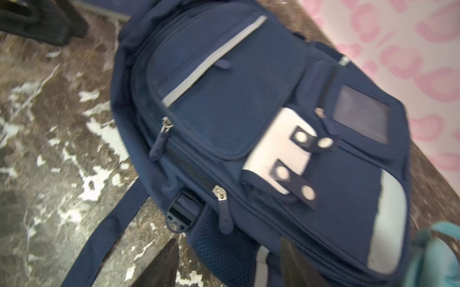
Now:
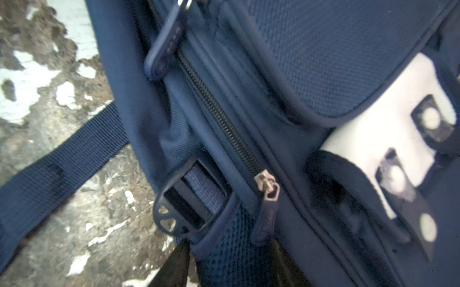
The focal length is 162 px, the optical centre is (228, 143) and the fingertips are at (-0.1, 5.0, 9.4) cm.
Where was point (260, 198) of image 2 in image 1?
[217, 200]
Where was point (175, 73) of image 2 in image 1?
[165, 155]
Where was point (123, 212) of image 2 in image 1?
[151, 236]
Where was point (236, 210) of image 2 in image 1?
[209, 212]
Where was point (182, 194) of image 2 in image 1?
[177, 207]
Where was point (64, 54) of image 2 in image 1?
[113, 161]
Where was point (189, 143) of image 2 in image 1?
[178, 186]
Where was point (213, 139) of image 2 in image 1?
[189, 179]
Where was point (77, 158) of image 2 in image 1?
[125, 210]
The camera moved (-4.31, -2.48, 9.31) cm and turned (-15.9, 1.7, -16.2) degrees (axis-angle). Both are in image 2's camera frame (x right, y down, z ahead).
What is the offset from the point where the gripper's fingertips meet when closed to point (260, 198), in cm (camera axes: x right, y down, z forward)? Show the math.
Match in image 1: (217, 200)
Lens distortion: small
Corrected for the turn = (217, 200) rotated by (15.9, -1.7, 16.2) degrees = (204, 148)
Disparity in x = 204 - 260 = -56 px
Pixels from centre = 204 - 228 = -24 px
Depth = (focal length · move right - pixels from centre · move ahead) / disparity = (162 · (-4.31) - (-24) · 9.31) / (-56) = (-698.22 - (-223.44)) / (-56) = -474.78 / (-56) = 8.5 cm
Right of the camera ≈ 1.7 cm
Down from the camera ≈ 2.7 cm
Offset = (right, down, depth) - fingertips = (1.7, 2.7, 8.5) - (-0.1, 5.0, 9.4) = (1.8, -2.3, -0.9) cm
Between the fingers? no
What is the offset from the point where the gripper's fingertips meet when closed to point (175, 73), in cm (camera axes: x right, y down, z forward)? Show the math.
Match in image 1: (165, 155)
Lens distortion: small, but non-square pixels can throw off triangulation
Depth ≈ 8.0 cm
Right of the camera = (x - centre x) · depth / focal length = (175 - 228) · 8.0 / 162 = -2.6 cm
Down from the camera = (y - centre y) · depth / focal length = (73 - 143) · 8.0 / 162 = -3.5 cm
Offset = (right, down, depth) - fingertips = (-2.6, -3.5, 8.0) - (-0.1, 5.0, 9.4) = (-2.5, -8.5, -1.4) cm
Between the fingers? no
